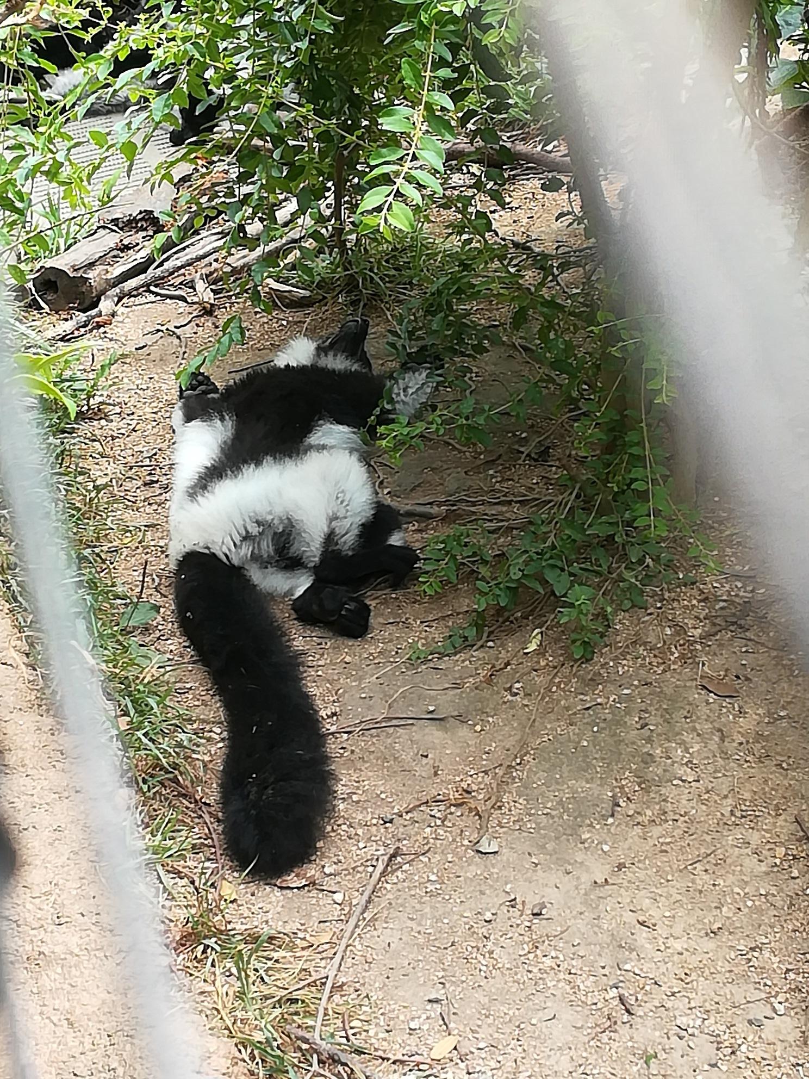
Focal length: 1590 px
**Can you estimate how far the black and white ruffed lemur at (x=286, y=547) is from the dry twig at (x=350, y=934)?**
Estimated: 0.72 m.

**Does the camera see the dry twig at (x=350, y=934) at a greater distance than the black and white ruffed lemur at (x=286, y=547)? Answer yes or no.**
no

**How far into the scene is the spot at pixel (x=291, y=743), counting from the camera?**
2.12 m from the camera.

